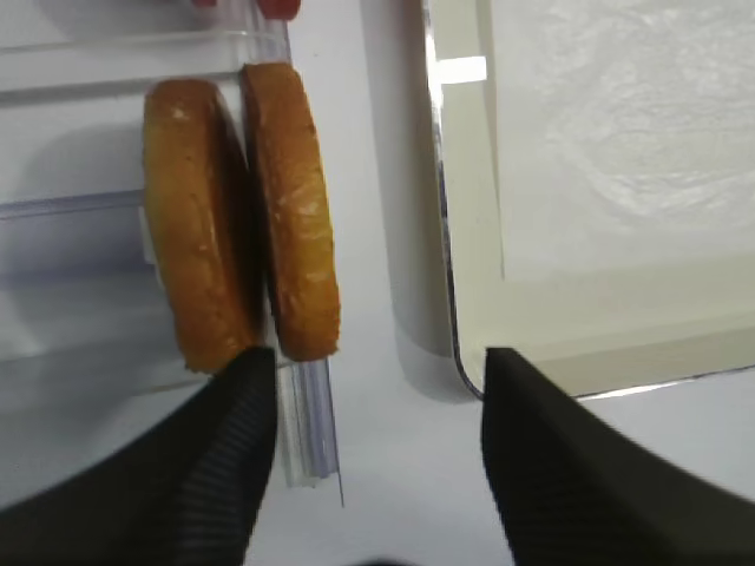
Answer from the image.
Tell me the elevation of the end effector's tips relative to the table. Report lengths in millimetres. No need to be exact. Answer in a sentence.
The fingertips are 141 millimeters off the table.
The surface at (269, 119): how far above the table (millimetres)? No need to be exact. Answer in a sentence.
Relative to the table, the height of the surface at (269, 119) is 94 millimeters.
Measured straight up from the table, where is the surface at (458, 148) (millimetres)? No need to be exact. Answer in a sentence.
Relative to the table, the height of the surface at (458, 148) is 0 millimeters.
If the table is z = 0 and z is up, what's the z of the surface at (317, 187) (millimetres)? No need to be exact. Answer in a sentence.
Measured up from the table, the surface at (317, 187) is at 102 millimeters.
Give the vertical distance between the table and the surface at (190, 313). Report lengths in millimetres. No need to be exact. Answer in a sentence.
Measured up from the table, the surface at (190, 313) is at 100 millimeters.
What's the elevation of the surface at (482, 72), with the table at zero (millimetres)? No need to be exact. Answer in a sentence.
The surface at (482, 72) is 0 millimeters above the table.
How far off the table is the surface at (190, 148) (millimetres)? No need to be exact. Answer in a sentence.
The surface at (190, 148) is 96 millimeters above the table.
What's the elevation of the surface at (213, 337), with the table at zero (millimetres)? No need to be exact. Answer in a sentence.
The surface at (213, 337) is 97 millimeters above the table.
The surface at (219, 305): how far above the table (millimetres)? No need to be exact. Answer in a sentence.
The surface at (219, 305) is 100 millimeters above the table.
